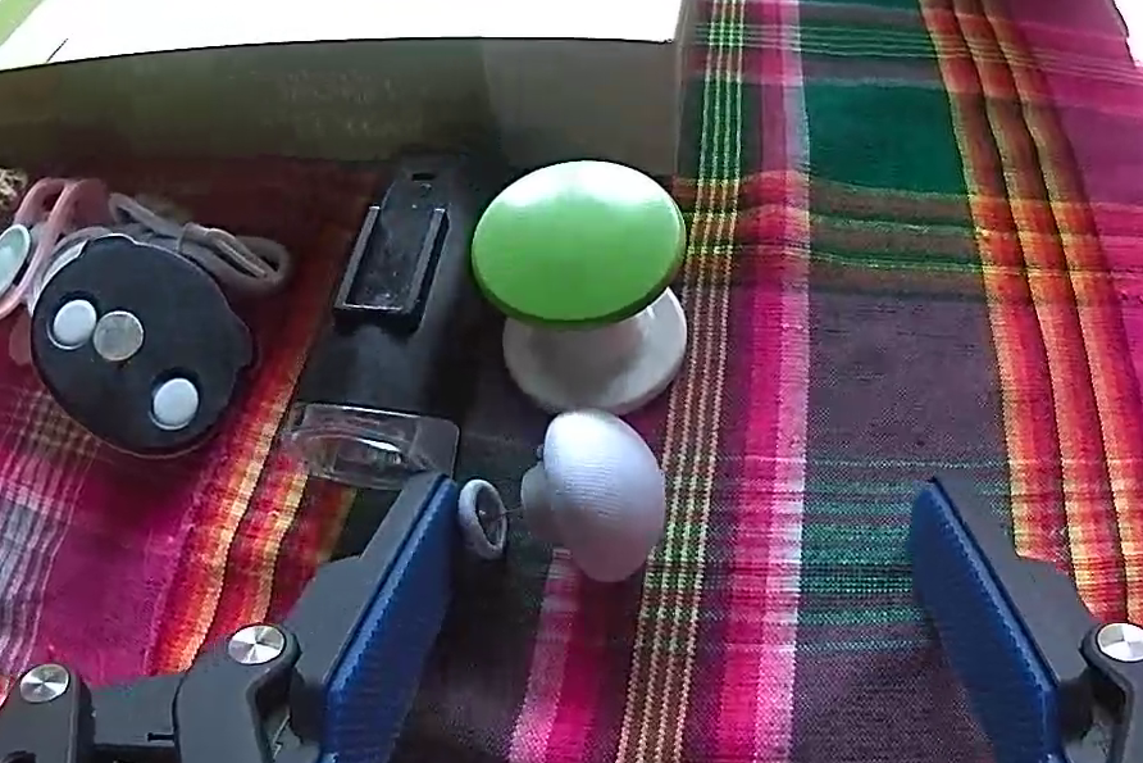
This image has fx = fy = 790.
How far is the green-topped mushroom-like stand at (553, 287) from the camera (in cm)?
11.8
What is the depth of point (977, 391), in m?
0.136
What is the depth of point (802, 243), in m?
0.156
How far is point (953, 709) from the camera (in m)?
0.101
